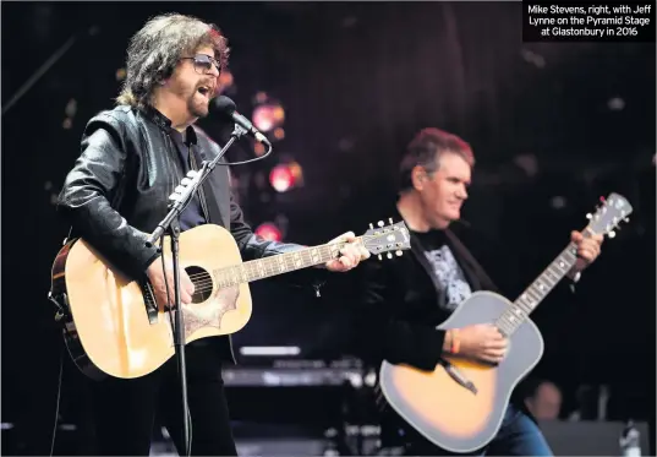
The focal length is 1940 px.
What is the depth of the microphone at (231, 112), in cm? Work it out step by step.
Opposite edges: (209, 107), (270, 143)
True size parallel to the image plane: about 25.6 cm
Size in pixels = sqrt((270 - 209)^2 + (143 - 107)^2) = 71 px
Depth = focal length * true size / size in pixels = 1940 * 25.6 / 71 = 699.5 cm
